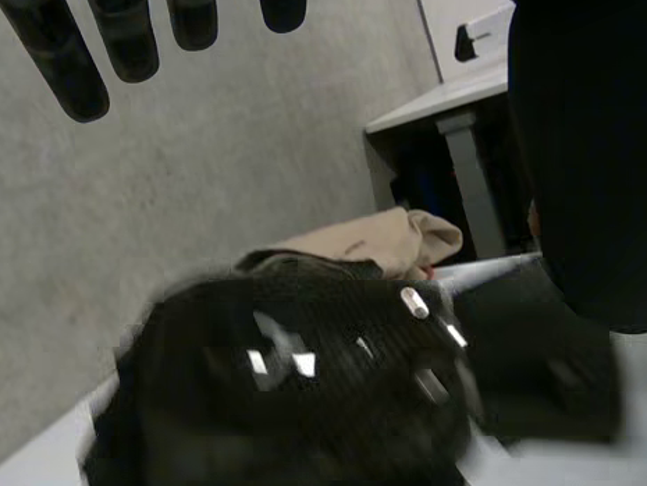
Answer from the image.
How much depth separates pixel (16, 38) from pixel (233, 70)?

About 1.5 ft.

Check whether pixel (256, 121) lies at a greater depth than pixel (479, 237). Reply YES or NO.

NO.

Is it pixel (329, 98) or pixel (263, 166) that's farther from the camera?

Pixel (329, 98).

